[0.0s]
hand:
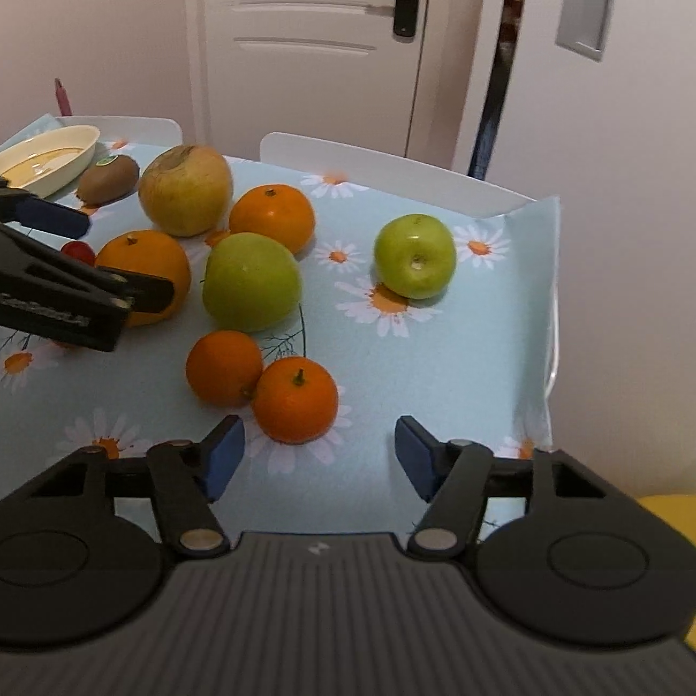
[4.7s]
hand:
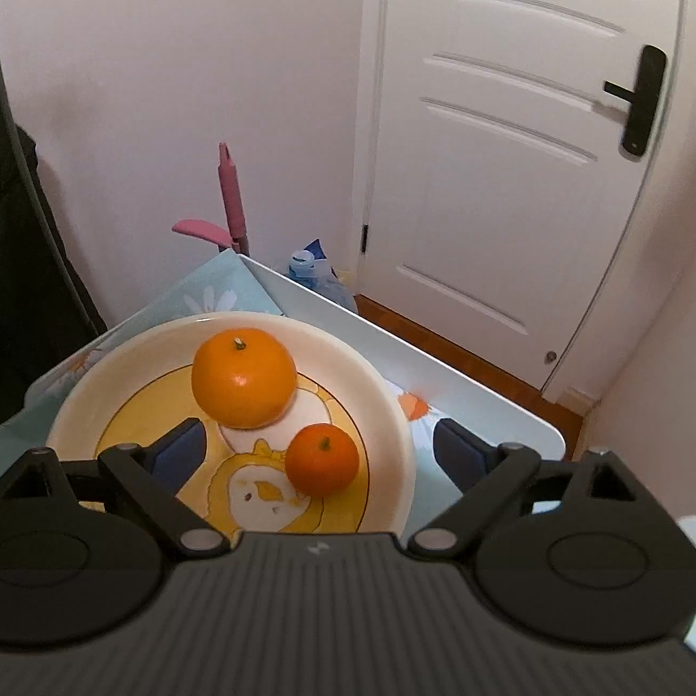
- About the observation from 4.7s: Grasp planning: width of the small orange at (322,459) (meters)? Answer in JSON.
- {"value_m": 0.038}
